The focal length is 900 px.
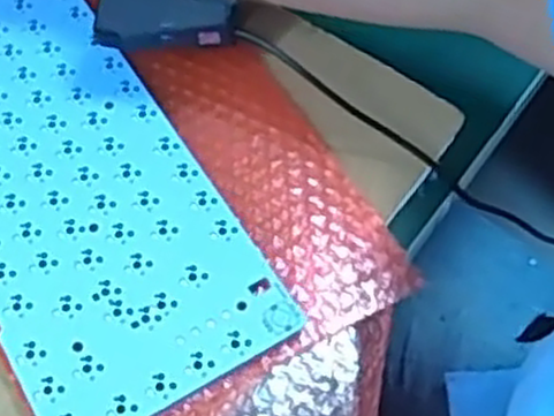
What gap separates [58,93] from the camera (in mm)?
466

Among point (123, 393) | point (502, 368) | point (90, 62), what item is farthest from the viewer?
point (502, 368)

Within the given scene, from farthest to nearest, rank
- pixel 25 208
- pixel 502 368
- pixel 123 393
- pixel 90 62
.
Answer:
pixel 502 368 > pixel 90 62 > pixel 25 208 > pixel 123 393

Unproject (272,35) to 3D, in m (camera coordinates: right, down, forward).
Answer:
(-0.003, -0.097, 0.503)

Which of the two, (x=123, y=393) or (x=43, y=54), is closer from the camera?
(x=123, y=393)

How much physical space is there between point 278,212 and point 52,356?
0.413ft

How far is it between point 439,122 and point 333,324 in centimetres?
13.5

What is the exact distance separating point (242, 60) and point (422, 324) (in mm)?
260

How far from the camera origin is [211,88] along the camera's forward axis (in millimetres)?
475

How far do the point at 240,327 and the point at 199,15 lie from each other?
15.1cm

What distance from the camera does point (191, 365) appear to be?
39.3 cm

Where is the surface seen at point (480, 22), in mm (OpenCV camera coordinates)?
(92, -85, 414)

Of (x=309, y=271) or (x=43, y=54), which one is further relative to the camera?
(x=43, y=54)

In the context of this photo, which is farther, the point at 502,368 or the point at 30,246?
the point at 502,368

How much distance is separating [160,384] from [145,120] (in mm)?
142

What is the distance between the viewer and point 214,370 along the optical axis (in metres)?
0.394

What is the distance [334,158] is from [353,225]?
0.133 feet

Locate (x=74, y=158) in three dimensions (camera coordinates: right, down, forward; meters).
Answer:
(-0.102, -0.025, 0.446)

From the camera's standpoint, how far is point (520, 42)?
407 millimetres

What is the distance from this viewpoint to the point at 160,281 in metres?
0.413

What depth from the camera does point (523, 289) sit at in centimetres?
64.3

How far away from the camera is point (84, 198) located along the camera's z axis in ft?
1.424

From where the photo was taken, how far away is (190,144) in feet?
1.495
